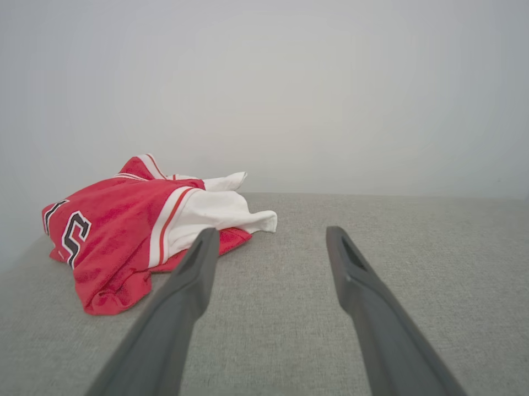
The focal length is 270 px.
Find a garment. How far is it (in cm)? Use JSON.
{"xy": [128, 236], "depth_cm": 24.8}
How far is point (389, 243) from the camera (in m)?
0.308
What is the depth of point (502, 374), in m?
0.186
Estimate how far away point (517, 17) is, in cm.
47.7
